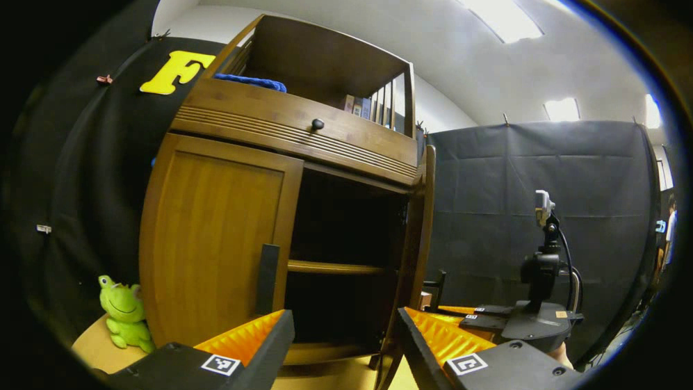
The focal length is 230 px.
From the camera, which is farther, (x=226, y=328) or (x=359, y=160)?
(x=359, y=160)

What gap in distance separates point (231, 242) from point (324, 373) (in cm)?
46.8

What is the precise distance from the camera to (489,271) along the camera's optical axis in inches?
35.03

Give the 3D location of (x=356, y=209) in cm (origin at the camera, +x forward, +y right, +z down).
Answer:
(72.0, 3.4, 5.4)

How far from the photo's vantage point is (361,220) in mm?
687

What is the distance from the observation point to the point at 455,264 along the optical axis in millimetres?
1047

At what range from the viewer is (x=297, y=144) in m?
0.396

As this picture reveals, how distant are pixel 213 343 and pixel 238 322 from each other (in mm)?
316

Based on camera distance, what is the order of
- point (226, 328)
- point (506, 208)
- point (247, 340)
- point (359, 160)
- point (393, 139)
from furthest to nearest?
point (506, 208), point (393, 139), point (359, 160), point (226, 328), point (247, 340)

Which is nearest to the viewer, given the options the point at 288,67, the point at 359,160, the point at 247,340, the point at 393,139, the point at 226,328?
the point at 247,340

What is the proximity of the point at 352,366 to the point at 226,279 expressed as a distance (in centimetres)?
47.4

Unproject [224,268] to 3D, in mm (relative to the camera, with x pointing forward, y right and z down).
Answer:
(313, -204, 137)

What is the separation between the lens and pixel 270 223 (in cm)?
36.4

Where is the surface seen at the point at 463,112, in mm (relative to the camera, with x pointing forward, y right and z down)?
(2540, 1592, -1288)

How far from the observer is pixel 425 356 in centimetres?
7.1

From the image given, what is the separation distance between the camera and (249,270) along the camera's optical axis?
1.097ft

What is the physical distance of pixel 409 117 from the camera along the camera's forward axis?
23.66 inches

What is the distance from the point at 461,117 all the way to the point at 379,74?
7.586 ft

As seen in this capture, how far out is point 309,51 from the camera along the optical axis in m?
0.656

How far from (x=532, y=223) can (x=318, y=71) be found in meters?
1.244

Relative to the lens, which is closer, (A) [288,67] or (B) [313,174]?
(B) [313,174]

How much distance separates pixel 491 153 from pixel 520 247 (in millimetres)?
624

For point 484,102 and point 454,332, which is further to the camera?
point 484,102
